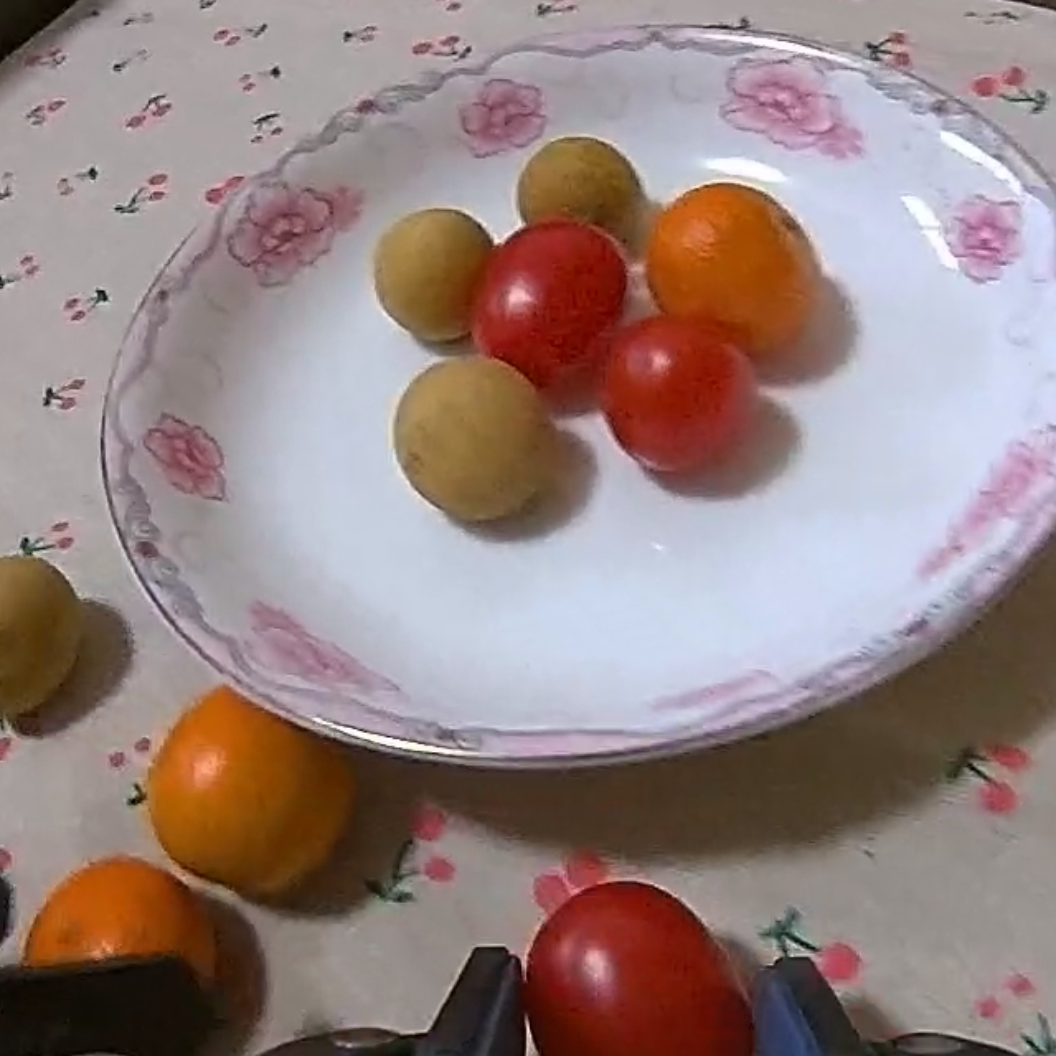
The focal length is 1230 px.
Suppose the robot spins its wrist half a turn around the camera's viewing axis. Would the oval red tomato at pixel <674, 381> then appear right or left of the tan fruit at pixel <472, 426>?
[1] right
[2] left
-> 2
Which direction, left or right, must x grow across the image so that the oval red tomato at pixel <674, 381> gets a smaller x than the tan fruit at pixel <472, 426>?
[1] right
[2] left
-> 2
